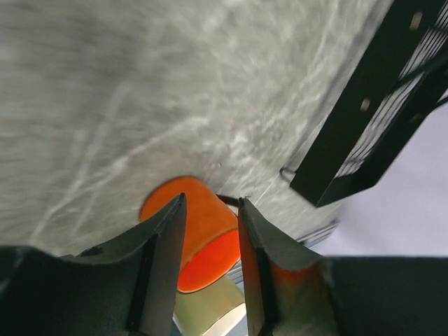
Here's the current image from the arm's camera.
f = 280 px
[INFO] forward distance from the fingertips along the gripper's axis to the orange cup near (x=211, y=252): 37mm
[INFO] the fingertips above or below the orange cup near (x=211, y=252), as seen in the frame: above
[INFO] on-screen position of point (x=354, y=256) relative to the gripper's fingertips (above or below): below
